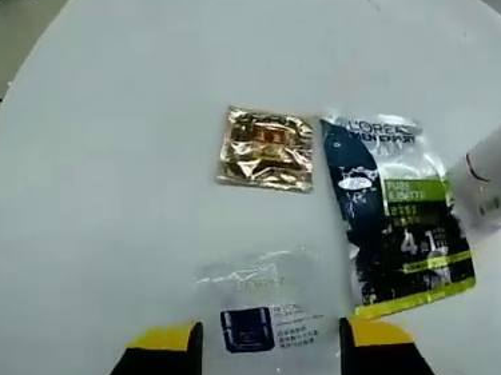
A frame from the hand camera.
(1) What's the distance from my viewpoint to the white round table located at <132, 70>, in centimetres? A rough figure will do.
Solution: 21 centimetres from the camera.
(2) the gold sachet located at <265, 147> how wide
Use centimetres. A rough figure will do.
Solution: Roughly 6 centimetres.
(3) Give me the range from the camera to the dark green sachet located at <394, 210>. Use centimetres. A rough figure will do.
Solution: It's roughly 19 centimetres from the lens.
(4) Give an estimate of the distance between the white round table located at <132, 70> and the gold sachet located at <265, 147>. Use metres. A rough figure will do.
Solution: The distance is about 0.14 metres.
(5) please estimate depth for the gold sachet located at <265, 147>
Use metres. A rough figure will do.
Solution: The depth is 0.19 metres.
